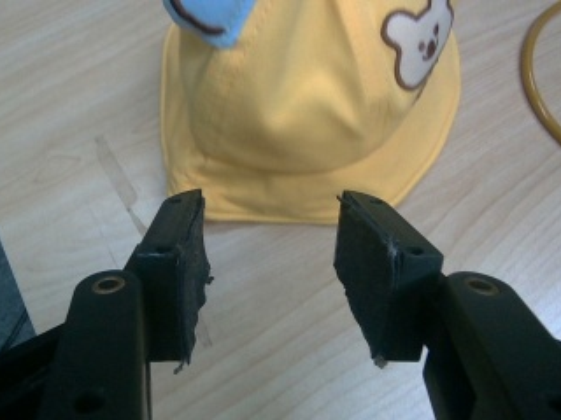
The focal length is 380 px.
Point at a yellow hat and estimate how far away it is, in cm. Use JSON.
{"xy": [312, 83], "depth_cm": 16.3}
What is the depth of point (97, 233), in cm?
22.9
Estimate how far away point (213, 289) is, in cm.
21.3
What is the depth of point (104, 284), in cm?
7.3
